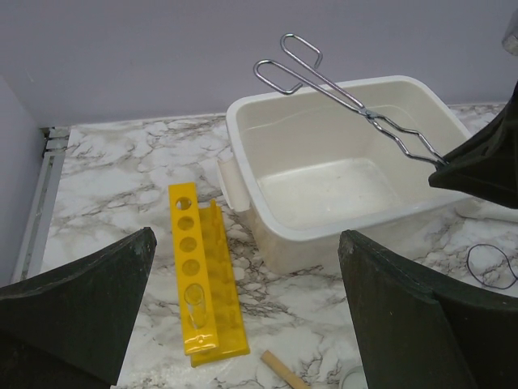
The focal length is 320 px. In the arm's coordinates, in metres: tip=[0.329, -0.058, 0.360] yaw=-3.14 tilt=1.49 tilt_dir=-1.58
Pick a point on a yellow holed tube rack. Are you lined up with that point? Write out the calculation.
Yellow holed tube rack: pixel (213, 328)
Spot straight below the gripper: (233, 358)
Error right in the picture ~ -0.026 m
Error up in the picture ~ 0.017 m
Picture right, in the arm's axes = (cos(yaw), sin(yaw)) = (cos(-3.14), sin(-3.14)) = (-1.000, -0.002)
Picture up, in the arm's axes = (-sin(yaw), cos(yaw)) = (0.002, -1.000)
Move = error right * picture right + error up * picture up = -0.026 * (-1.000, -0.002) + 0.017 * (0.002, -1.000) = (0.026, -0.017) m
New position = tip + move = (0.329, -0.058) + (0.026, -0.017) = (0.355, -0.075) m
Length of the move = sqrt(0.026**2 + (-0.017)**2) = 0.031 m
Lined up (within 0.02 m)? 0.031 >= 0.02, so no
